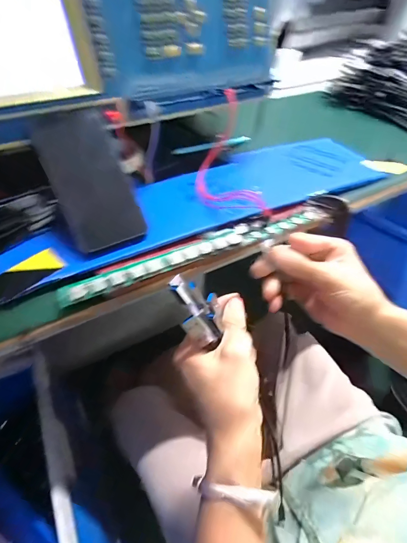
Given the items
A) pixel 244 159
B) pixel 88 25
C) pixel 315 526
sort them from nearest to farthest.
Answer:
pixel 315 526
pixel 88 25
pixel 244 159

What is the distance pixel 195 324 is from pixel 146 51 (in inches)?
12.99

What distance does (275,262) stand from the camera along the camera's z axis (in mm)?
255

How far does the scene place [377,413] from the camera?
0.44 metres

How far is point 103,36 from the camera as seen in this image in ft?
1.05

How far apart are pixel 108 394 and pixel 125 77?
0.82 meters

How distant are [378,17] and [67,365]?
1537 mm

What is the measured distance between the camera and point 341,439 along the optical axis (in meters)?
0.40

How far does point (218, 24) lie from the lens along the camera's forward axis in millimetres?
364

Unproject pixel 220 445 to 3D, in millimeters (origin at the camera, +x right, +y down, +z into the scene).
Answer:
(12, 117, 199)

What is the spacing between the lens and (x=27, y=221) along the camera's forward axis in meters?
0.34

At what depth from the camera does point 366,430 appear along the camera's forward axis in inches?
15.94

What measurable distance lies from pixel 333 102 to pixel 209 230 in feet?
1.85

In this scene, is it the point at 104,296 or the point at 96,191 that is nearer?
the point at 104,296

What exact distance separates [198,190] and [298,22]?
89.2 centimetres

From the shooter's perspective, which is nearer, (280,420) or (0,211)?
(0,211)

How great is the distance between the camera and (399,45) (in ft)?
2.02

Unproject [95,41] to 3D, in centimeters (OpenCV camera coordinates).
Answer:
(-11.8, -25.0, 32.0)

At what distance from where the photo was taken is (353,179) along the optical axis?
433mm

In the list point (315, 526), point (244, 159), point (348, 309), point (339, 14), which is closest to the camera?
point (348, 309)

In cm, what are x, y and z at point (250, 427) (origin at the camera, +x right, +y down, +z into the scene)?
(3.3, 10.9, 20.6)

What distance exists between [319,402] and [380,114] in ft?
1.94
